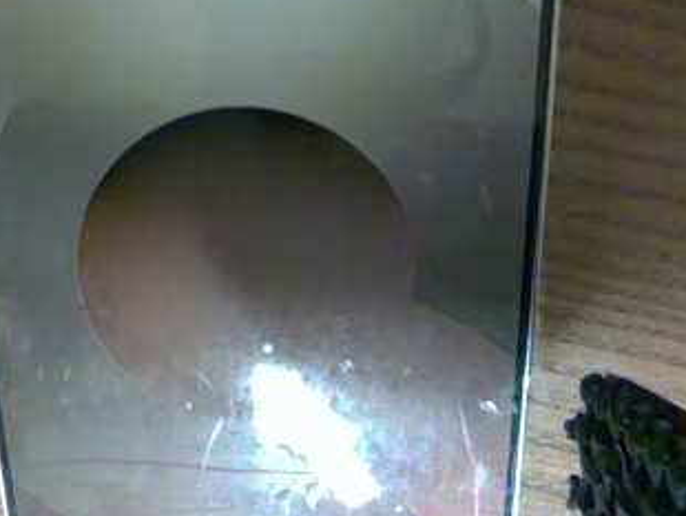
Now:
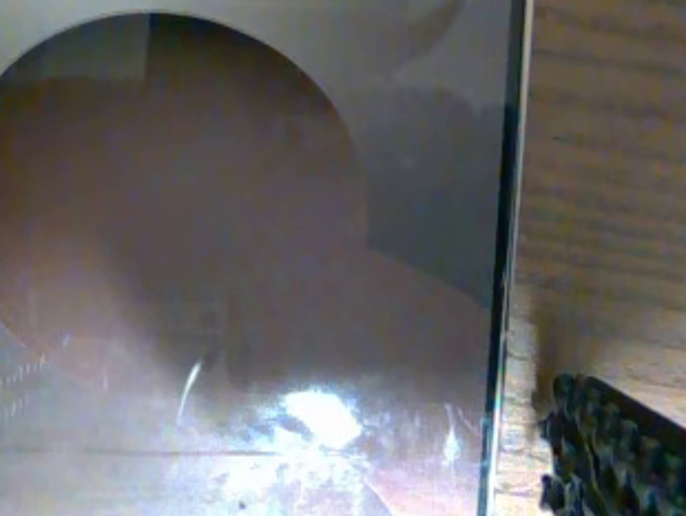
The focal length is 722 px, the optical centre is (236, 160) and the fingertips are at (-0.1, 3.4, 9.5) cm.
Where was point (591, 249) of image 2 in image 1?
[604, 308]
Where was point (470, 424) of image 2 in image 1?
[497, 456]
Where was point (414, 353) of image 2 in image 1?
[449, 394]
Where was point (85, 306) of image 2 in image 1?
[175, 340]
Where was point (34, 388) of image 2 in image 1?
[129, 408]
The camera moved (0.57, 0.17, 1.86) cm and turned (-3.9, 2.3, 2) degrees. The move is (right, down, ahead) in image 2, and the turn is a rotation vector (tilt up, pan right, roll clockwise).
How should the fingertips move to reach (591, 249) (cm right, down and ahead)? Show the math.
Same point in image 1: (604, 308)
Lens distortion: small
With the camera's turn undone = (604, 308) rotated by (3.9, -2.3, -2) degrees = (568, 243)
Disparity in x = 568 - 591 = -23 px
Pixels from centre = 568 - 236 = 332 px
Depth = (focal length · move right - pixels from centre · move ahead) / disparity = (722 · 0.57 - 332 · 1.86) / (-23) = (411.54 - 617.52) / (-23) = -205.98 / (-23) = 9.0 cm
Right of the camera = (x - centre x) · depth / focal length = (591 - 236) · 9.0 / 722 = 4.4 cm
Down from the camera = (y - centre y) · depth / focal length = (249 - 160) · 9.0 / 722 = 1.1 cm
Offset = (right, down, depth) - fingertips = (4.4, 1.1, 9.0) - (-0.1, 3.4, 9.5) = (4.5, -2.3, -0.5) cm
Is that point where the fingertips would close? no
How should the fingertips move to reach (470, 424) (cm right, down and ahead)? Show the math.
Same point in image 1: (497, 456)
Lens distortion: small
With the camera's turn undone = (497, 456) rotated by (3.9, -2.3, -2) degrees = (468, 388)
Disparity in y = 388 - 424 = -36 px
Pixels from centre = 388 - 160 = 228 px
Depth = (focal length · move down - pixels from centre · move ahead) / disparity = (722 · 0.17 - 228 · 1.86) / (-36) = (122.74 - 424.08) / (-36) = -301.34 / (-36) = 8.4 cm
Right of the camera = (x - centre x) · depth / focal length = (470 - 236) · 8.4 / 722 = 2.7 cm
Down from the camera = (y - centre y) · depth / focal length = (424 - 160) · 8.4 / 722 = 3.1 cm
Offset = (right, down, depth) - fingertips = (2.7, 3.1, 8.4) - (-0.1, 3.4, 9.5) = (2.8, -0.3, -1.1) cm
Is that point where the fingertips would close? maybe
